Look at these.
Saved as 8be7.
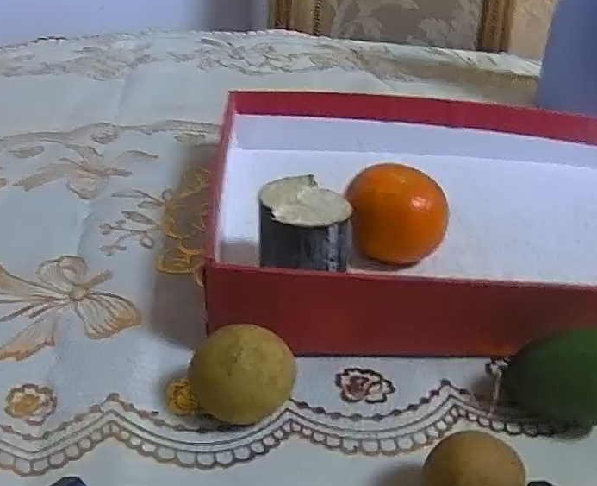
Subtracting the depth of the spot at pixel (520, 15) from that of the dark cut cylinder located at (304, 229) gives -81.2 centimeters.
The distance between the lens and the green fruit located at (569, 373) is 17.5 centimeters.
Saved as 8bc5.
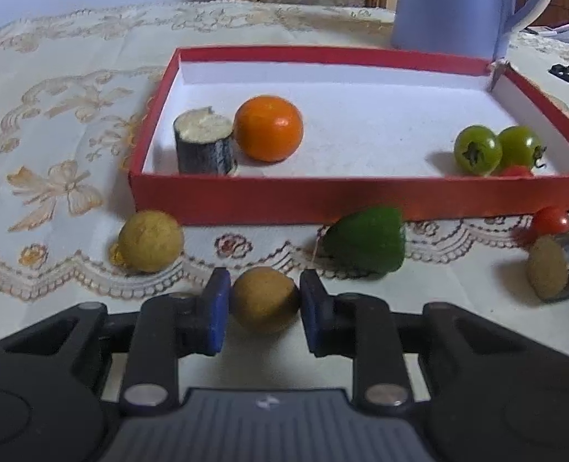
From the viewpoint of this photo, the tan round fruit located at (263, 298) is 14.0 centimeters away.
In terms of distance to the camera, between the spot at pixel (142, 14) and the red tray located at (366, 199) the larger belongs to the spot at pixel (142, 14).
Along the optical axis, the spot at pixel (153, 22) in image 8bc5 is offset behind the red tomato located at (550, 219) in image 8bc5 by 28.9 centimeters.
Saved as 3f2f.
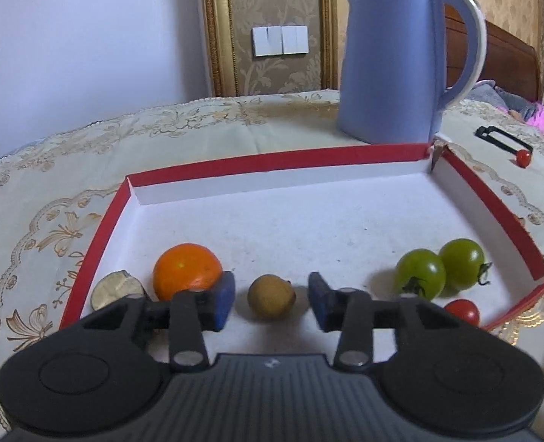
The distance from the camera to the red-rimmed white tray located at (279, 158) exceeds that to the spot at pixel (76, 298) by 10.7 centimeters.
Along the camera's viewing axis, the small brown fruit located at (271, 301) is 14.7 centimeters out.
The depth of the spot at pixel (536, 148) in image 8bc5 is 24.3 centimeters.
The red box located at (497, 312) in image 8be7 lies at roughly 19.8 centimeters from the camera.
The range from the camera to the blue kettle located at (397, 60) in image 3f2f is 26.4 centimeters.
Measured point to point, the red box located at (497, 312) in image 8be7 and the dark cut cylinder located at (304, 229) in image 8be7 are 7.0 centimeters apart.
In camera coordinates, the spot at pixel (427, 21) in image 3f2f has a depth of 23.0 centimeters.
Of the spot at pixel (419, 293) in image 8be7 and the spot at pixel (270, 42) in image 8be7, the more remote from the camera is the spot at pixel (270, 42) in image 8be7.
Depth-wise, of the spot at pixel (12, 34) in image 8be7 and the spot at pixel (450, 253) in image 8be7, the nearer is the spot at pixel (450, 253) in image 8be7.
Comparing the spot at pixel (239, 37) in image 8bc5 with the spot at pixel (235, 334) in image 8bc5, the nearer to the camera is the spot at pixel (235, 334) in image 8bc5.
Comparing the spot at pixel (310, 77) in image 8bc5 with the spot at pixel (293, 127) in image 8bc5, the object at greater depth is the spot at pixel (310, 77) in image 8bc5.
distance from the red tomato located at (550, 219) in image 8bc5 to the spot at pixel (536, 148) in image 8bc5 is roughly 7.1 centimeters
